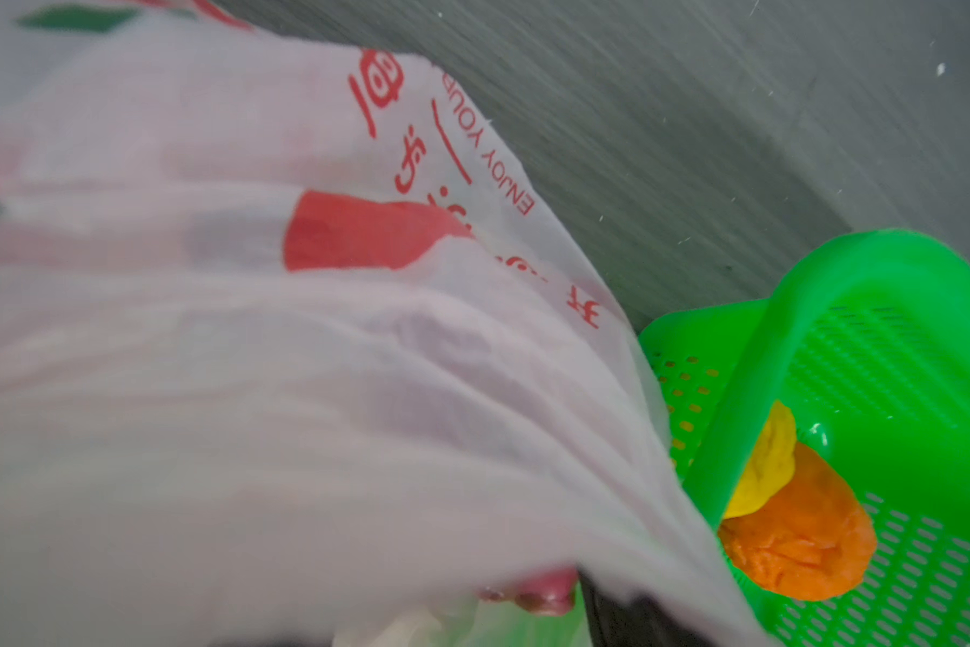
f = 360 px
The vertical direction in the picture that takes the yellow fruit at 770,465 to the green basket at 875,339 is up.
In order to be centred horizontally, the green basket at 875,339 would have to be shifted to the left.
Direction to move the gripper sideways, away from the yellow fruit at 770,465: left.
